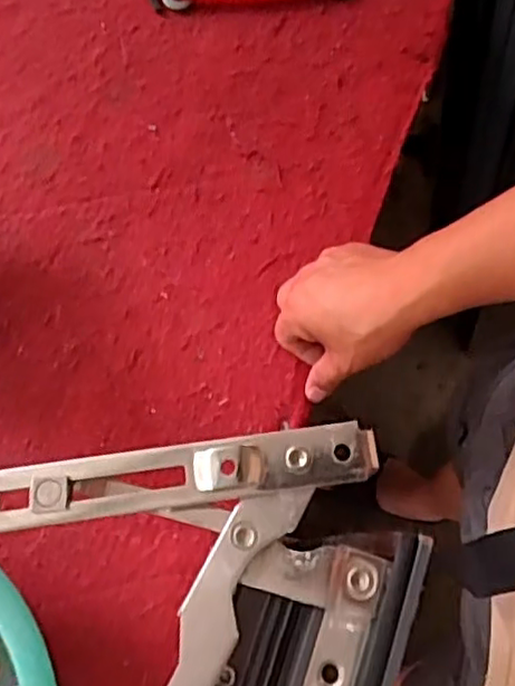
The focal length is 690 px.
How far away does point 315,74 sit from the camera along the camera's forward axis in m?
0.67

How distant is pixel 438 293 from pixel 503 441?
0.703 feet

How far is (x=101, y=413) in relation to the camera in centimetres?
61.2

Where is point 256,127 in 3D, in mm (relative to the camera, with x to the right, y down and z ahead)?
(-1, -206, 654)

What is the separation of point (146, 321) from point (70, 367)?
0.247 ft

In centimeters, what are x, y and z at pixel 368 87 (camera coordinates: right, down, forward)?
(10.9, -25.2, 66.7)

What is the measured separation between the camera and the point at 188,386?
1.986 feet

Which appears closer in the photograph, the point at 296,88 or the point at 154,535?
the point at 154,535

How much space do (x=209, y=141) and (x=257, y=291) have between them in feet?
0.52

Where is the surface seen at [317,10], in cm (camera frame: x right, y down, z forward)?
(6.3, -34.7, 70.2)

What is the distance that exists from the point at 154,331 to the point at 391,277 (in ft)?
0.73

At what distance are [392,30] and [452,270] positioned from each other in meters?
0.36

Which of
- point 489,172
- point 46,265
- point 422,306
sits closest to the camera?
point 422,306

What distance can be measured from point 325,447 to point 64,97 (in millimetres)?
555

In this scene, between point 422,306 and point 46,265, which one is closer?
point 422,306

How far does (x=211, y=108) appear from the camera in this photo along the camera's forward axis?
0.66 meters

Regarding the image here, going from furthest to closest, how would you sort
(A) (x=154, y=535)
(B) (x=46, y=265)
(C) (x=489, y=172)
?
(C) (x=489, y=172) → (B) (x=46, y=265) → (A) (x=154, y=535)

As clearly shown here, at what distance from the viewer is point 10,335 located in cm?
61.1

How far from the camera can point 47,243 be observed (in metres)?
0.64

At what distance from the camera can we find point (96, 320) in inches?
24.22

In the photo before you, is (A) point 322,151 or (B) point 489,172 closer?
(A) point 322,151

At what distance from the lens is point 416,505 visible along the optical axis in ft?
4.37

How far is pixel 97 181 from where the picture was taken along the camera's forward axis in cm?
66.0
